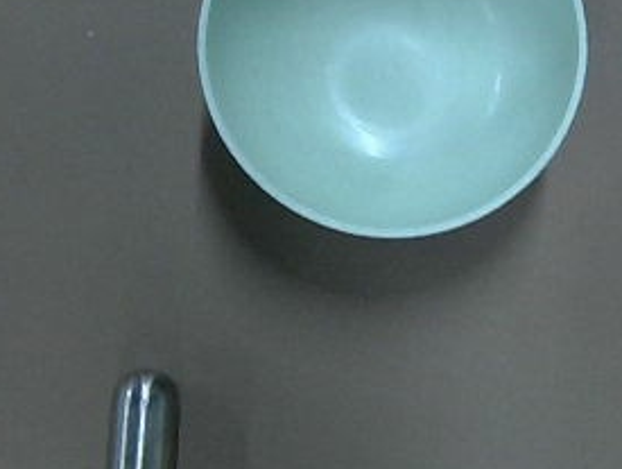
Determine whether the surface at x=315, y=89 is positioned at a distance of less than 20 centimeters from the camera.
No.
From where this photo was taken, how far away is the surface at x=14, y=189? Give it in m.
I'd estimate 0.425 meters.
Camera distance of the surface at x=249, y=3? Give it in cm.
Around 37.8 centimeters.
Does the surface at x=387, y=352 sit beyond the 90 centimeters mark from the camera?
No.
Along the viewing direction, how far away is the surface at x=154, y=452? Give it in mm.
That's 398 millimeters.
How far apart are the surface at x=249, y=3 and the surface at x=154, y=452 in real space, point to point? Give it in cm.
I'd say 16.7 centimeters.
